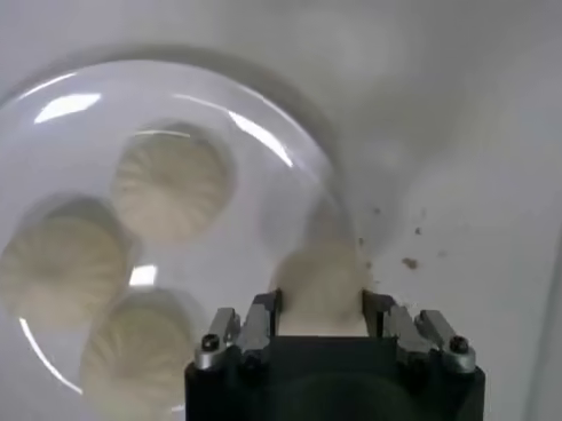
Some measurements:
pixel <343, 388> / the plate near <289, 137> distance	20.5 cm.
pixel <49, 168> depth estimate	28.5 cm.
nearer of pixel <456, 93> and pixel <343, 388>	Pixel <343, 388>.
pixel <0, 381> z-depth	29.2 cm.
estimated depth of the plate near <289, 137>	29.5 cm.
Distance (pixel <456, 93>, pixel <398, 78>)	5.6 cm.
